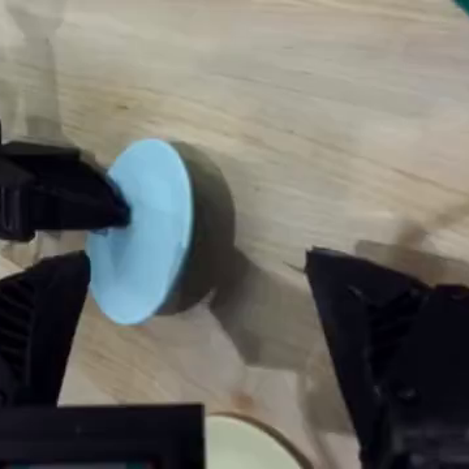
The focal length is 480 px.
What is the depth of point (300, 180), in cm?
26.3
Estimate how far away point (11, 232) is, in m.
0.27
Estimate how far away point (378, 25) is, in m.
0.24
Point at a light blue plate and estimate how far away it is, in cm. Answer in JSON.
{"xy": [138, 253], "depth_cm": 29.5}
